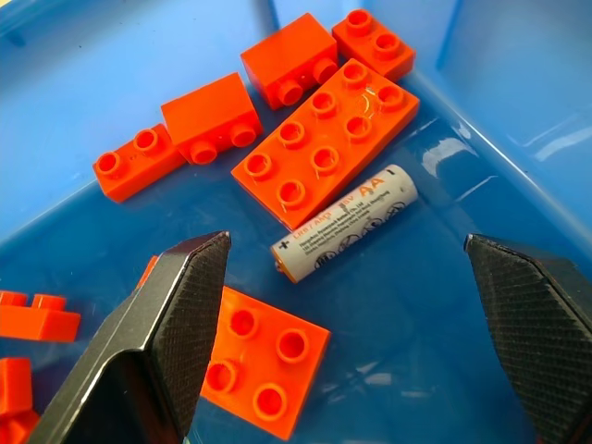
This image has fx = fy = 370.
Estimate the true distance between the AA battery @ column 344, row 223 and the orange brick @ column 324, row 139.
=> 3.2 cm
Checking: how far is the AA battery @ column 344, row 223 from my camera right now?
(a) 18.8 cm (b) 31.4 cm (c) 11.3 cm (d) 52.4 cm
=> c
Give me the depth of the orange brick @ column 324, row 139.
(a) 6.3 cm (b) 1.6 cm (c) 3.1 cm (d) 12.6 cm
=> d
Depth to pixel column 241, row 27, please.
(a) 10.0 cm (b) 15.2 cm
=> b
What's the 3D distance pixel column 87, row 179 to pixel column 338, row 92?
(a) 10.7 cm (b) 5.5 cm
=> a
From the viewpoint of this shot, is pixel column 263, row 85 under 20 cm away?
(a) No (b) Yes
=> b
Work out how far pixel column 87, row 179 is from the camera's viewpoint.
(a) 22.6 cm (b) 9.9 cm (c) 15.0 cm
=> c
